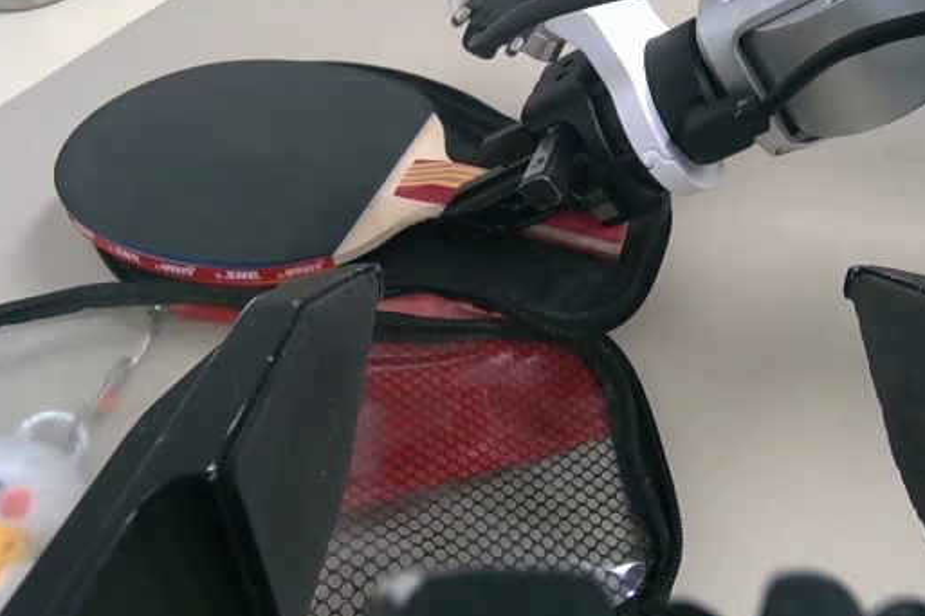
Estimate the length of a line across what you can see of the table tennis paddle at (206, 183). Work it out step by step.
Physical size: about 16.0 cm
Edge pixels: (74, 223), (437, 115)
Size in pixels = sqrt((437 - 74)^2 + (223 - 115)^2) = 379 px
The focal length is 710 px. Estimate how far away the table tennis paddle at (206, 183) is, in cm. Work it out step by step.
Depth = focal length * physical size / size in pixels = 710 * 16.0 / 379 = 30.0 cm
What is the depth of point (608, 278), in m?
0.28
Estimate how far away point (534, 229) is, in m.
0.28
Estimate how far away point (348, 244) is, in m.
0.28
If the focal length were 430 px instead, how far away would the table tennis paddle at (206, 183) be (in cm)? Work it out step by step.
Depth = focal length * physical size / size in pixels = 430 * 16.0 / 379 = 18.2 cm
